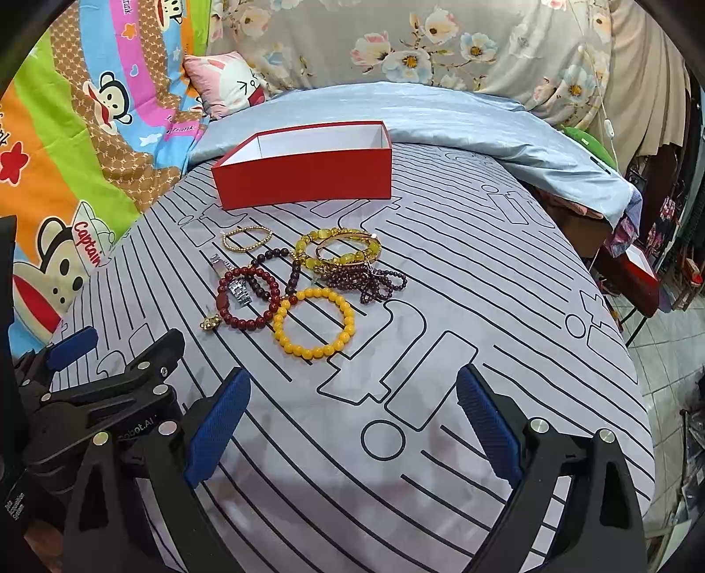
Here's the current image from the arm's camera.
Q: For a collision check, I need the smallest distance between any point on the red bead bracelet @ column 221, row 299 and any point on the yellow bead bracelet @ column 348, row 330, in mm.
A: 17 mm
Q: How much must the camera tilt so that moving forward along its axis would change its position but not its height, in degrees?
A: 46°
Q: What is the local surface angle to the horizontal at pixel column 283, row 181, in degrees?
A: 89°
